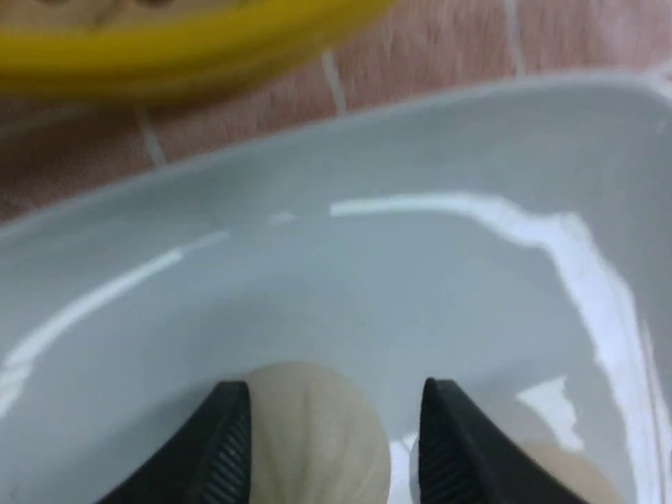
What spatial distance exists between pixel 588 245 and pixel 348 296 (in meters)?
0.07

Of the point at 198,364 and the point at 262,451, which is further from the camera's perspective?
the point at 198,364

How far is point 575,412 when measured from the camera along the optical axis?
0.603 ft

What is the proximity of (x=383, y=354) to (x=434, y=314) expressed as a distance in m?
0.02

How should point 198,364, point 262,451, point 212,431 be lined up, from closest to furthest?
point 212,431, point 262,451, point 198,364

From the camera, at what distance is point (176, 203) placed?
0.489 ft

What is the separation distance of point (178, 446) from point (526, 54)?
0.12m

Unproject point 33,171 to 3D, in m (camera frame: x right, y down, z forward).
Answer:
(-0.068, -0.018, 0.141)

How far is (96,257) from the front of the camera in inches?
5.85

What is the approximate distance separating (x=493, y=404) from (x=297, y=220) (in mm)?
76

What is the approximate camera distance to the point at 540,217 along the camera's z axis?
169mm

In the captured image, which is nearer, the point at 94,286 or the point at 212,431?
the point at 212,431

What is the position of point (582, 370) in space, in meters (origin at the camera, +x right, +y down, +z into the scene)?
(0.070, 0.034, 0.182)

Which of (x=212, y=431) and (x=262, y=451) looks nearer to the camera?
(x=212, y=431)

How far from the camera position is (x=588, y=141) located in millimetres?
160

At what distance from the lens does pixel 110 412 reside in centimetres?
16.0

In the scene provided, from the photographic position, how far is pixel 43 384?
6.10 inches

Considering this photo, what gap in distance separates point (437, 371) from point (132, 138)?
0.323 feet

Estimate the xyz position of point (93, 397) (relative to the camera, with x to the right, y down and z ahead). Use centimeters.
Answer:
(-6.2, 3.7, 15.9)

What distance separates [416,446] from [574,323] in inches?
2.21

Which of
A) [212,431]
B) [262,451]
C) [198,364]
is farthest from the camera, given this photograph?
[198,364]

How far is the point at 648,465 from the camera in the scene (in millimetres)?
192

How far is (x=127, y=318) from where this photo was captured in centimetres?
15.5
